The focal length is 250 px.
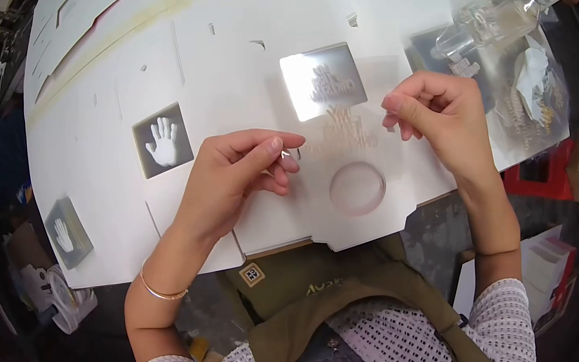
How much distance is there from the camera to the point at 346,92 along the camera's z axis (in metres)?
0.276

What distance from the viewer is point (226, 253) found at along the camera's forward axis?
0.315 metres

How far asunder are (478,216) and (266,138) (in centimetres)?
25.6

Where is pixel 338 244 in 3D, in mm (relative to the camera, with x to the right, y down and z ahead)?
(63, 82, 306)

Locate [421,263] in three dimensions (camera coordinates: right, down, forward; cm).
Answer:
(70.1, 44.1, 112.8)

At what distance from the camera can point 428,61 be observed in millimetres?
249

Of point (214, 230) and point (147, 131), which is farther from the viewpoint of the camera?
point (147, 131)

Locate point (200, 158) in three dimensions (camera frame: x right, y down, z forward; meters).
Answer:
(-0.078, -0.020, 0.207)

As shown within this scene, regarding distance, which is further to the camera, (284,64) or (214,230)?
(284,64)

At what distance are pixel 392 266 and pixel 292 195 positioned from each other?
188mm

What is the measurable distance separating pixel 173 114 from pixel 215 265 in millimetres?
208

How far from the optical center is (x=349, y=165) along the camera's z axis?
291 millimetres

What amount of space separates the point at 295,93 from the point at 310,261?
264 mm

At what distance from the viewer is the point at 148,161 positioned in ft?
0.975

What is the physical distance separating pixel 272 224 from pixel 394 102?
20.5 centimetres

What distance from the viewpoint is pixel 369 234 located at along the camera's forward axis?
0.989ft

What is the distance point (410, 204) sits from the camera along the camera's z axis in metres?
0.291

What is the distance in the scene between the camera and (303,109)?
278 mm

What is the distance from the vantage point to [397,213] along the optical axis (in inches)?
11.60

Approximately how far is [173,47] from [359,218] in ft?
1.099
